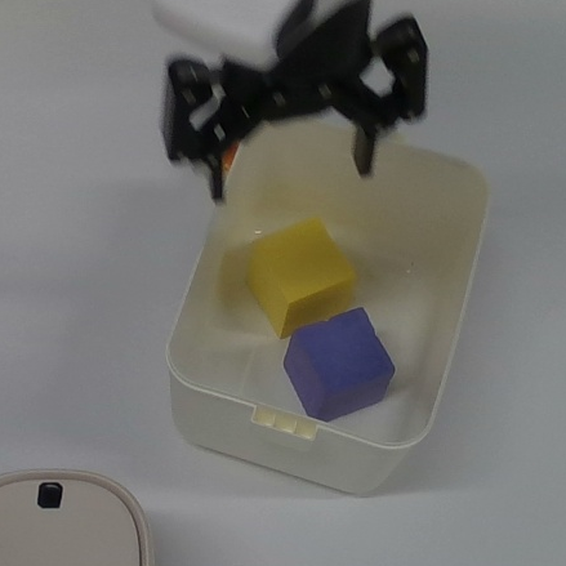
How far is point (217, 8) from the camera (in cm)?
51.4
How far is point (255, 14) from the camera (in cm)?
50.9
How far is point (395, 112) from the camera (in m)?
0.67
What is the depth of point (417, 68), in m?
0.64
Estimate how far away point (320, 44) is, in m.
0.58
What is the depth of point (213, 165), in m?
0.68
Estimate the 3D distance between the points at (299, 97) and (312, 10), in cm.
11.0
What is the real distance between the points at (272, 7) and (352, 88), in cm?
16.4
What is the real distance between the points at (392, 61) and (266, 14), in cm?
15.4
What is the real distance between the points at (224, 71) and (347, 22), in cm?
7.9
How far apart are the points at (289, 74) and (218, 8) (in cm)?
8.9
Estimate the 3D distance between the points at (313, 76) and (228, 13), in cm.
9.6
